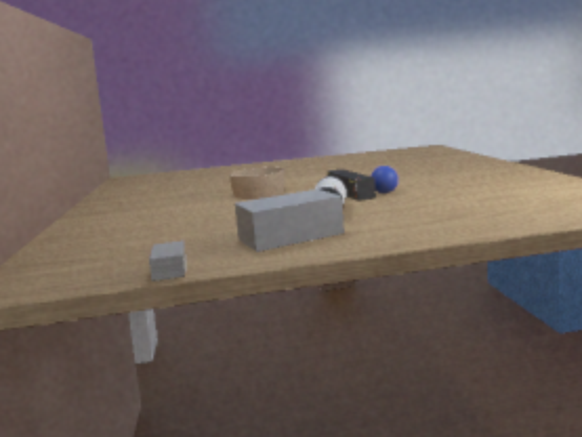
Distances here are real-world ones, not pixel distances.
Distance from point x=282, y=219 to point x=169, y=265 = 18 cm
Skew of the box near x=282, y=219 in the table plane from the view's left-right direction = 24°
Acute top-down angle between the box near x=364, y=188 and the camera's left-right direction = 71°
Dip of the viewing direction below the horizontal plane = 13°
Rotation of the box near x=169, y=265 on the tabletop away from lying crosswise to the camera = 81°
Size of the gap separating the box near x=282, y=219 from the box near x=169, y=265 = 9 cm
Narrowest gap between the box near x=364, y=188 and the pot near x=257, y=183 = 9 cm
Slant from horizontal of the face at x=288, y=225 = 90°
